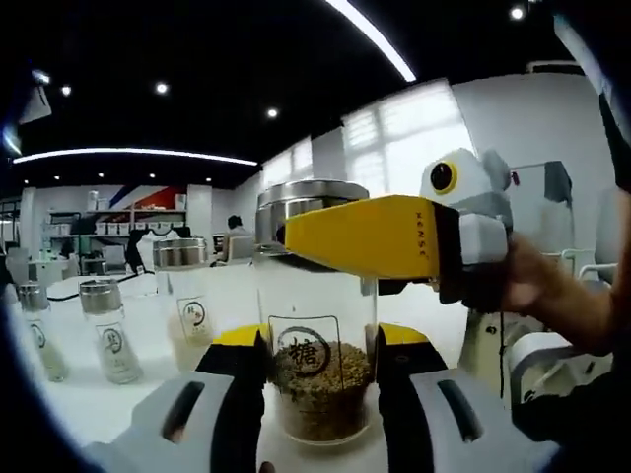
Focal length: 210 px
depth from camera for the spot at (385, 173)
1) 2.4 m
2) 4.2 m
1)
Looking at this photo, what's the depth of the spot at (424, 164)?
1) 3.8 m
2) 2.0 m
2)
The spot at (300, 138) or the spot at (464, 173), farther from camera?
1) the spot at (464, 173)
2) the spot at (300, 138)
2)
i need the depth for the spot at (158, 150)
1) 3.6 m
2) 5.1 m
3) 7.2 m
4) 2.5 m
4)
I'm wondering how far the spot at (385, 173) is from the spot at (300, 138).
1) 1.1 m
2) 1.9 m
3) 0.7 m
2)
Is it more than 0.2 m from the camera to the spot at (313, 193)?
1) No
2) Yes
1)
